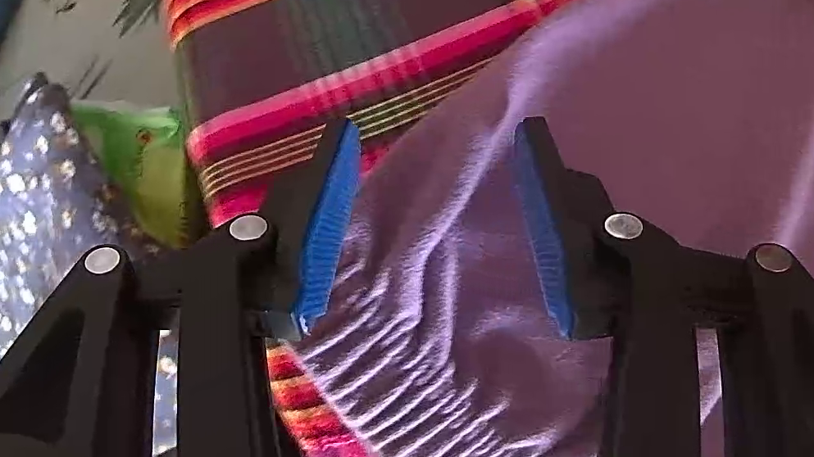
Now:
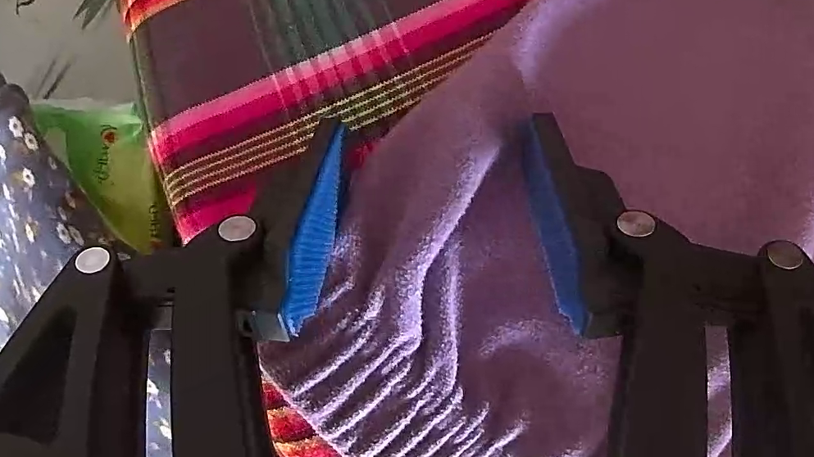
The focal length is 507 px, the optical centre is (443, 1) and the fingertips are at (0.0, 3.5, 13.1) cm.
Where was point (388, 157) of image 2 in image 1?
[396, 161]
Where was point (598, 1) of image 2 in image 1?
[598, 25]
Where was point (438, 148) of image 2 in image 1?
[441, 153]
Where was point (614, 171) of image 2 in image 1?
[603, 175]
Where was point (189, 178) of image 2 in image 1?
[226, 172]
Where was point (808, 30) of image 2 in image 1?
[803, 53]
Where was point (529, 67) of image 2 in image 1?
[530, 82]
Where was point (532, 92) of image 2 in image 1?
[531, 104]
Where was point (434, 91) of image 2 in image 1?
[444, 103]
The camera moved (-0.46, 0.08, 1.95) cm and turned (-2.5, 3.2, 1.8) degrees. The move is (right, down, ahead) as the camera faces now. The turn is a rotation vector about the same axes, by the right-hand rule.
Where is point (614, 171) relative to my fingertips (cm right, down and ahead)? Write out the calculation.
Same point in image 1: (603, 175)
Lens distortion: large, but it has little effect on this depth
With the camera's turn undone = (603, 175) rotated by (2.5, -3.2, -1.8) degrees = (575, 144)
Parallax in x = 575 − 614 = -39 px
Pixels from centre = 575 − 443 = 132 px
Depth = (focal length × move right − pixels from centre × move ahead) / parallax = (507 × (-0.46) − 132 × 1.95) / (-39) = (-233.22 − 257.4) / (-39) = -490.62 / (-39) = 12.6 cm
Right of the camera ≈ 4.6 cm
Down from the camera ≈ 4.6 cm
Offset = (right, down, depth) − fingertips = (4.6, 4.6, 12.6) − (0.0, 3.5, 13.1) = (4.6, 1.1, -0.5) cm
Between the fingers? maybe
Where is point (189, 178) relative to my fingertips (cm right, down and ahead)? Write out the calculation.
Same point in image 1: (226, 172)
Lens distortion: too large to triangulate
Estimated depth ≈ 12.2 cm
Right of the camera ≈ -7.1 cm
Down from the camera ≈ 4.9 cm
Offset = (right, down, depth) − fingertips = (-7.1, 4.9, 12.2) − (0.0, 3.5, 13.1) = (-7.1, 1.4, -0.9) cm
Between the fingers? no
